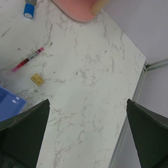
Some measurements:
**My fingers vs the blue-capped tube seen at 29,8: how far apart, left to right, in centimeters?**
left 17.1 centimeters

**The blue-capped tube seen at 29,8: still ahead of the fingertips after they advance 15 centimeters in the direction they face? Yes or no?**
yes

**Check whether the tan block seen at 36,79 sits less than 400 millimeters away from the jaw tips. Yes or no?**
yes

